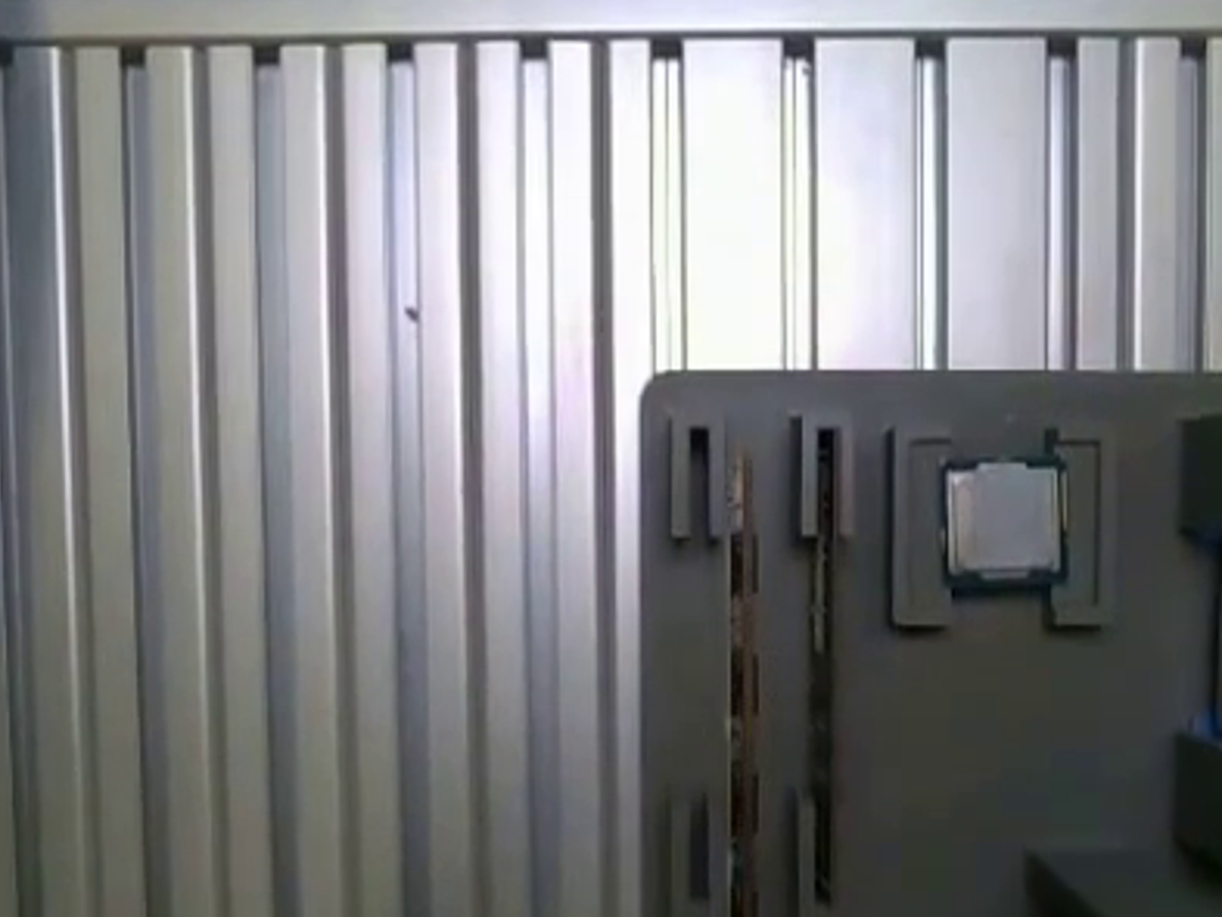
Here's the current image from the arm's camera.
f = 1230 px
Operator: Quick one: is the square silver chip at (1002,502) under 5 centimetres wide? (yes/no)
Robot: Yes
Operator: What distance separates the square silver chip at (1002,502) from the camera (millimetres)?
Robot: I'd estimate 351 millimetres.
